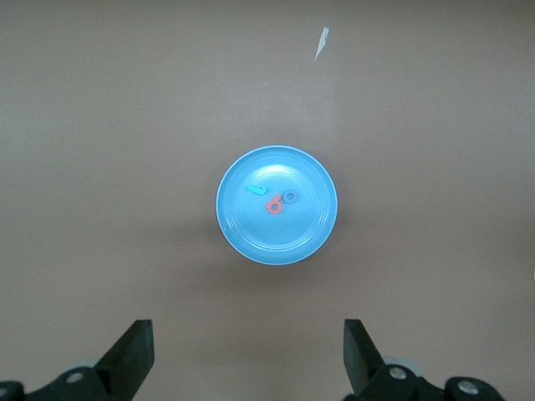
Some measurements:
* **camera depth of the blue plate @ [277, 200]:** 54 centimetres
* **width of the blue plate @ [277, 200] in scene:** 20 centimetres
